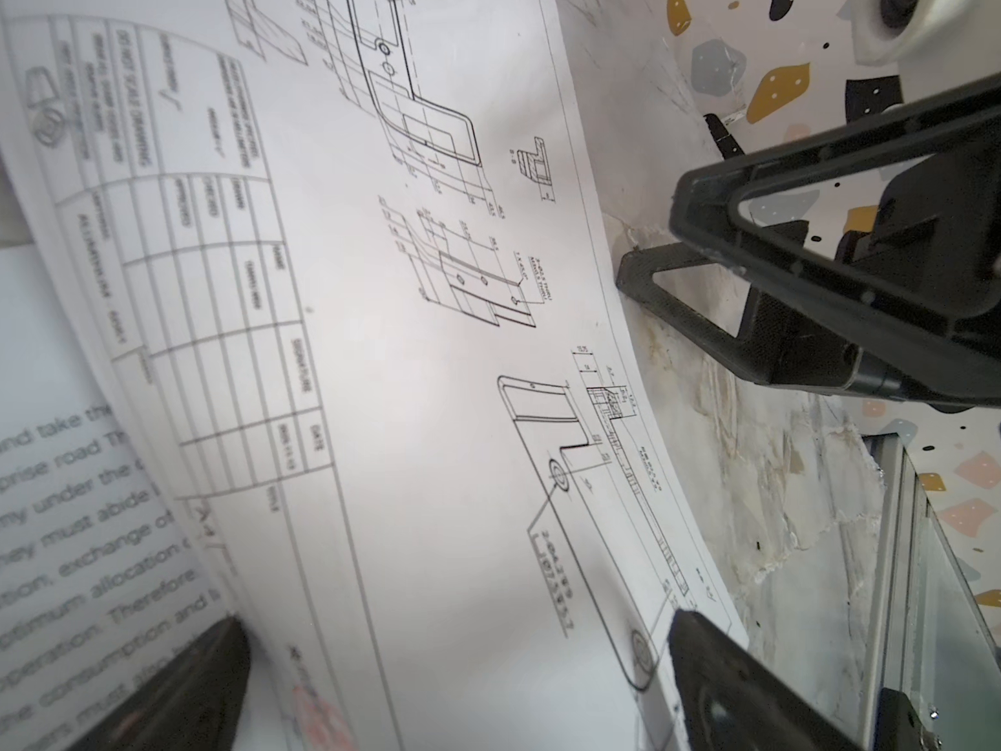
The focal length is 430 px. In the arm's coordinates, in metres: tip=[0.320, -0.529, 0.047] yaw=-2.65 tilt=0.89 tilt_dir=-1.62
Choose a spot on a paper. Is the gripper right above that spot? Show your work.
Paper: at (30, 589)
Where the gripper would land: (399, 623)
Error right in the image ≈ -0.077 m
Error up in the image ≈ 0.014 m
Image right, in the arm's axes = (cos(yaw), sin(yaw)) = (cos(-2.65), sin(-2.65)) = (-0.882, -0.472)
Image up, in the arm's axes = (-sin(yaw), cos(yaw)) = (0.472, -0.882)
Move = error right × image right + error up × image up = -0.077 × (-0.882, -0.472) + 0.014 × (0.472, -0.882) = (0.075, 0.024) m
New position = tip + move = (0.320, -0.529) + (0.075, 0.024) = (0.395, -0.505) m
Length of the move = √(0.075² + 0.024²) = 0.079 m
Lined up (within 0.02 m)? 0.079 ≥ 0.02, so no
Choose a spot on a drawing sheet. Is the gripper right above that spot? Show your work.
Drawing sheet: at (302, 174)
Where the gripper would land: (399, 623)
Error right in the image ≈ -0.040 m
Error up in the image ≈ 0.102 m
Image right, in the arm's axes = (cos(yaw), sin(yaw)) = (cos(-2.65), sin(-2.65)) = (-0.882, -0.472)
Image up, in the arm's axes = (-sin(yaw), cos(yaw)) = (0.472, -0.882)
Move = error right × image right + error up × image up = -0.040 × (-0.882, -0.472) + 0.102 × (0.472, -0.882) = (0.083, -0.071) m
New position = tip + move = (0.320, -0.529) + (0.083, -0.071) = (0.403, -0.600) m
Length of the move = √(0.083² + (-0.071)²) = 0.109 m
Lined up (within 0.02 m)? 0.109 ≥ 0.02, so no
